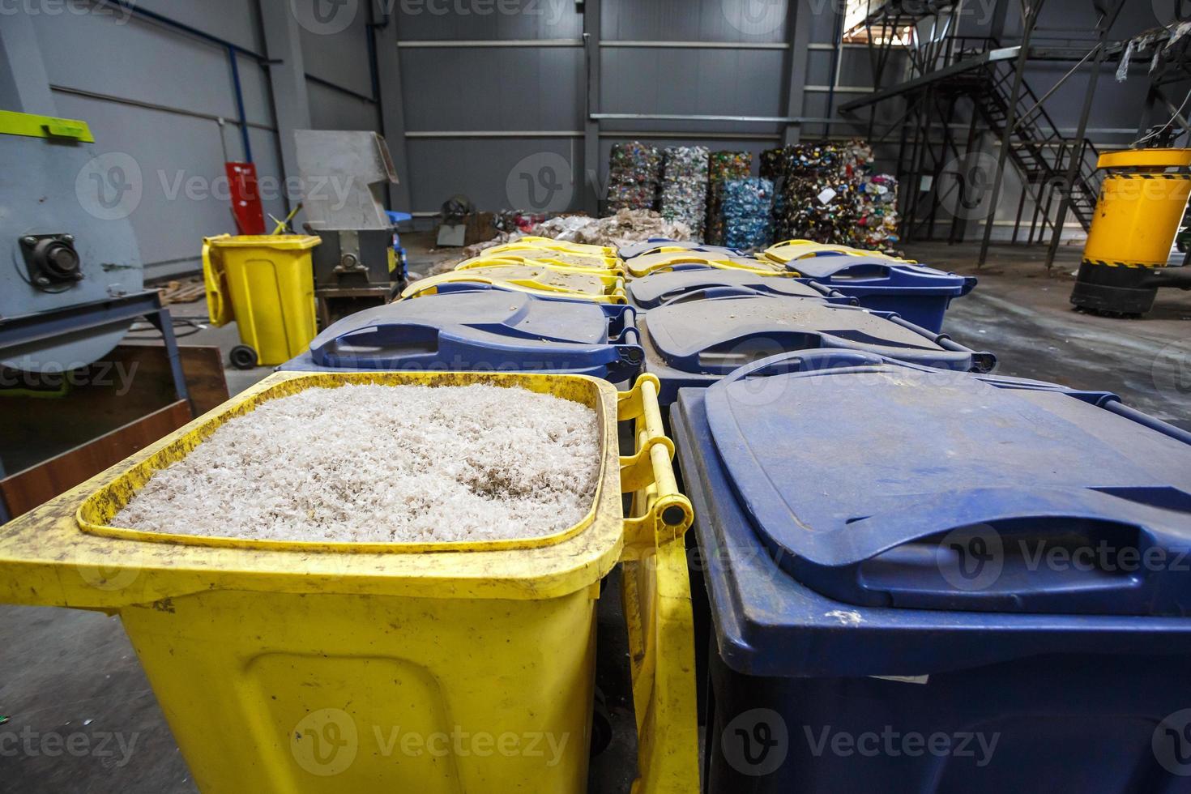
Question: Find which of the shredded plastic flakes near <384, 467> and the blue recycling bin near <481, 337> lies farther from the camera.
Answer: The blue recycling bin.

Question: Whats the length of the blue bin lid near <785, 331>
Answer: 0.7 m.

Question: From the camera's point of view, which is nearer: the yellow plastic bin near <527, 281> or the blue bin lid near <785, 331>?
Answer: The blue bin lid.

